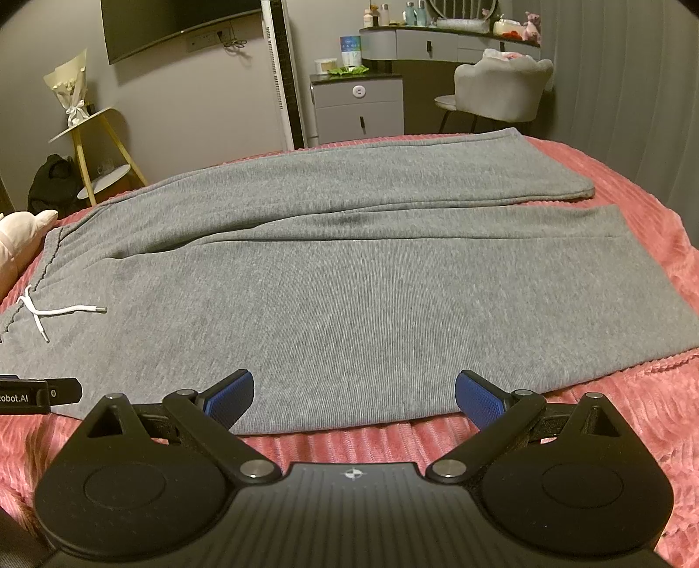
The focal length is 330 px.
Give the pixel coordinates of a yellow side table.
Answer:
[82,165]

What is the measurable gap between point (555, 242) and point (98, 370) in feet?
1.745

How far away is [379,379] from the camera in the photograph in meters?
0.238

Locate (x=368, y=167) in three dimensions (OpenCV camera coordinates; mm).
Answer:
(20, -200, 474)

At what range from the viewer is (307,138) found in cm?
160.0

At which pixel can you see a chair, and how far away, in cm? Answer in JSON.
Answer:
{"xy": [498, 88], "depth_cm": 109.4}

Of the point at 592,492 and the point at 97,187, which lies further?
the point at 97,187

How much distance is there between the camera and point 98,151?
1.487m

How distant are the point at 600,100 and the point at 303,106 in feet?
4.775

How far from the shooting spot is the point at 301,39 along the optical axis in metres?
1.329

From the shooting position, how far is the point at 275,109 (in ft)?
5.462

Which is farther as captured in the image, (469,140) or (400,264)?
(469,140)

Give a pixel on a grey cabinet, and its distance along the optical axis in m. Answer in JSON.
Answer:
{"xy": [358, 109], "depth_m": 1.353}

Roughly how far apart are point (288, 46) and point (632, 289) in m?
1.677

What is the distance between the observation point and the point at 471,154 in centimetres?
51.2

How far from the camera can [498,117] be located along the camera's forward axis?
47.73 inches

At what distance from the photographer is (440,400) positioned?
221 mm

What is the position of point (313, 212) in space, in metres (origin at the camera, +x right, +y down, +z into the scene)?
(-0.051, -0.107, 0.394)

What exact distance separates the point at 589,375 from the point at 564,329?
0.051 m
